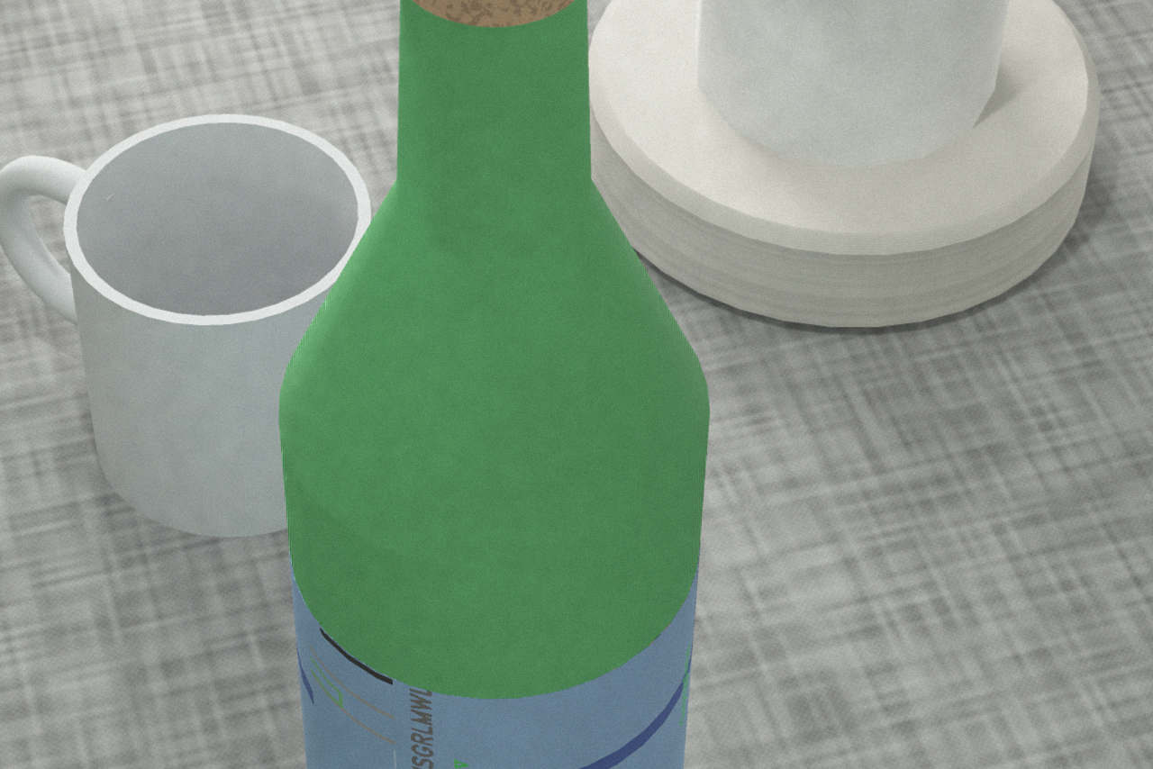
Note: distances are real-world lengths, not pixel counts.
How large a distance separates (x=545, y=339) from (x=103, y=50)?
16.58 inches

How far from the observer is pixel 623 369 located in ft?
1.597

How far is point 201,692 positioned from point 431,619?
0.214 meters

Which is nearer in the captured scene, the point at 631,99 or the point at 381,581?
the point at 381,581

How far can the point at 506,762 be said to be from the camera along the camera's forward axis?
0.530m

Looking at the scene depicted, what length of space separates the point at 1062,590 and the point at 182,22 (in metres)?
0.321

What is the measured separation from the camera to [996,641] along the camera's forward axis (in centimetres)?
71.8

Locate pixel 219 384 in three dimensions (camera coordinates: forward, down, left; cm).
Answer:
(69.6, 0.0, 8.5)

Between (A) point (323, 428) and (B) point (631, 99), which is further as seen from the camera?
(B) point (631, 99)

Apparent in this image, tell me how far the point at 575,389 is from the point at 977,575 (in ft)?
0.901

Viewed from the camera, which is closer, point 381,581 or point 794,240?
point 381,581

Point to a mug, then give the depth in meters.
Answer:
(192, 254), 0.759 meters

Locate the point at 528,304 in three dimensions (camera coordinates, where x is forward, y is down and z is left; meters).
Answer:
(0.472, -0.013, 0.008)

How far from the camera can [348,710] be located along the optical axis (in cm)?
53.6

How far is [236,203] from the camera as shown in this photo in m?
0.749

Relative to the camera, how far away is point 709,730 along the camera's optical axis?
0.698m

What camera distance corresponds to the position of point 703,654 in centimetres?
71.3

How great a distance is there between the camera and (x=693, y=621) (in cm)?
54.8
